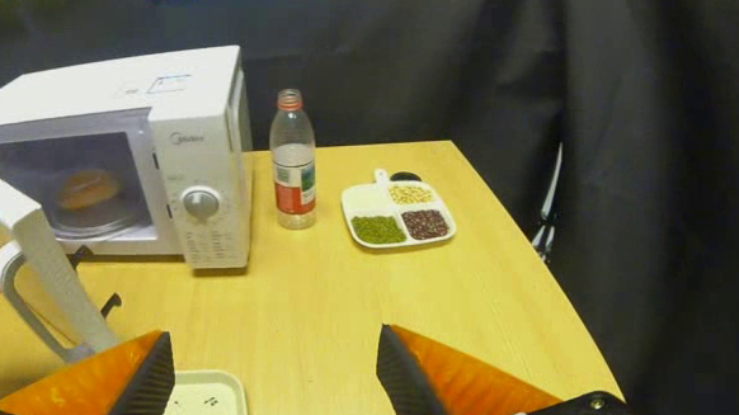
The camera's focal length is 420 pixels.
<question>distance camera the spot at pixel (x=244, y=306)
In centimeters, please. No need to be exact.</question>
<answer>Approx. 45 centimeters.</answer>
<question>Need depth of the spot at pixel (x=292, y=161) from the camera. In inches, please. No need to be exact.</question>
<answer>Approx. 20 inches.</answer>
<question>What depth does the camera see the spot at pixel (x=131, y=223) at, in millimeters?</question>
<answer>Approx. 486 millimeters.</answer>
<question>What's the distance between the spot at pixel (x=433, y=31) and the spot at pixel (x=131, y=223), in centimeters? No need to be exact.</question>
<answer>Approx. 69 centimeters.</answer>
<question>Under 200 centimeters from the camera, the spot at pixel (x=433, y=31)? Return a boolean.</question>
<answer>True</answer>
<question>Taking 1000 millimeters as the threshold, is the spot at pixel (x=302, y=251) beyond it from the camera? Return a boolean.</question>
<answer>False</answer>
